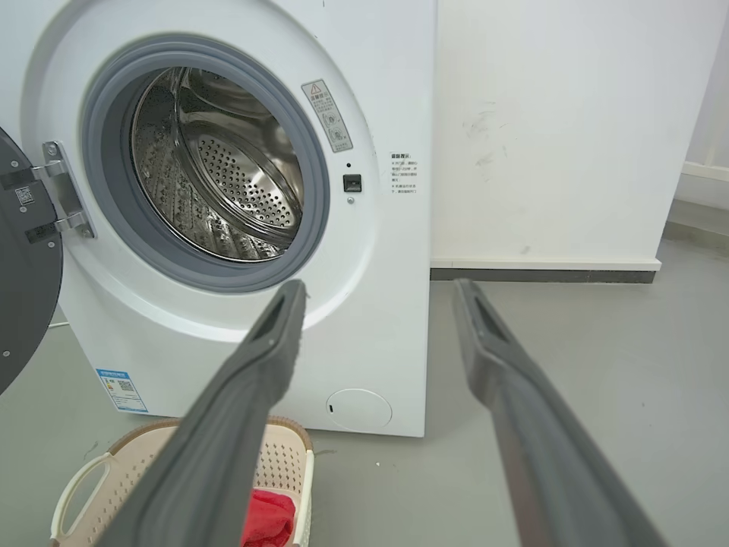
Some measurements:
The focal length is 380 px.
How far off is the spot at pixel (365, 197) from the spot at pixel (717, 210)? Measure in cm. 160.8 centimeters
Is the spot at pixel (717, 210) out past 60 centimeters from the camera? Yep
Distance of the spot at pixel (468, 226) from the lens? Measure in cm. 107.3 centimeters
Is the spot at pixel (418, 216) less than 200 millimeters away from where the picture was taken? Nope
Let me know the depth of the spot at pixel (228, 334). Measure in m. 0.610 meters
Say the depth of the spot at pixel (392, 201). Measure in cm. 45.3 centimeters
